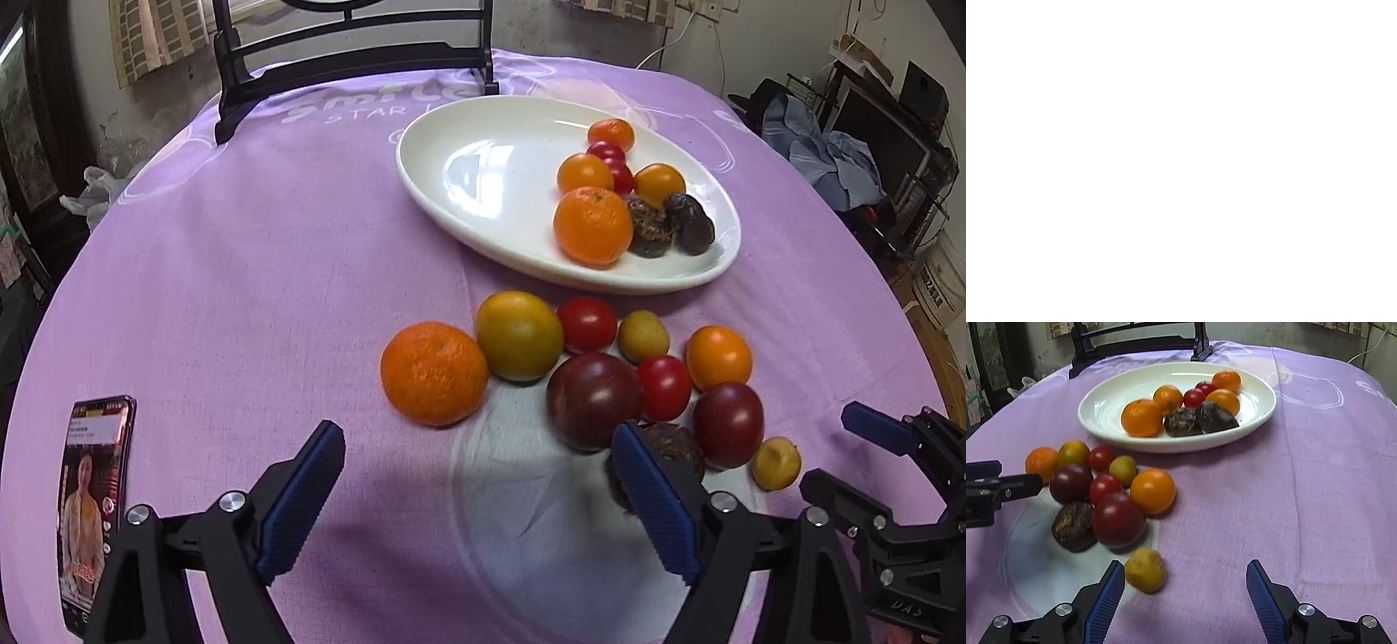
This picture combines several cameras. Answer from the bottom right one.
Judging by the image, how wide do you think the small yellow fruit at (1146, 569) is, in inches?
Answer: 1.0
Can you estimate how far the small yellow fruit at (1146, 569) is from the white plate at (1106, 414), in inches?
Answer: 9.4
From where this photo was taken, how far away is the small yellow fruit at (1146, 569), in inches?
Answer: 5.1
